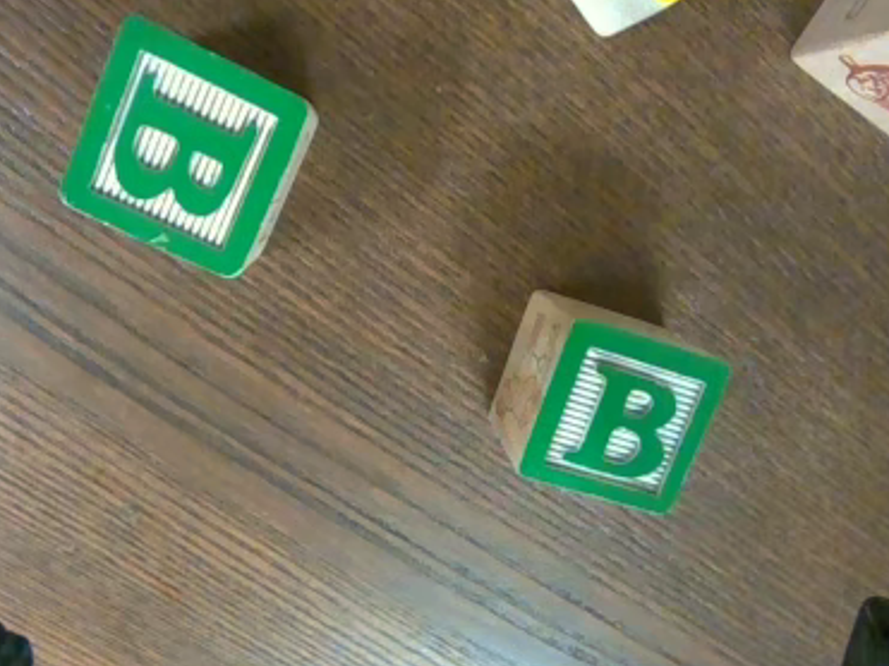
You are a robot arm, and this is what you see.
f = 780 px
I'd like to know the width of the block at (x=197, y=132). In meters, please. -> around 0.032 m
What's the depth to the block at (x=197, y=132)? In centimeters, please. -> around 12.0 cm
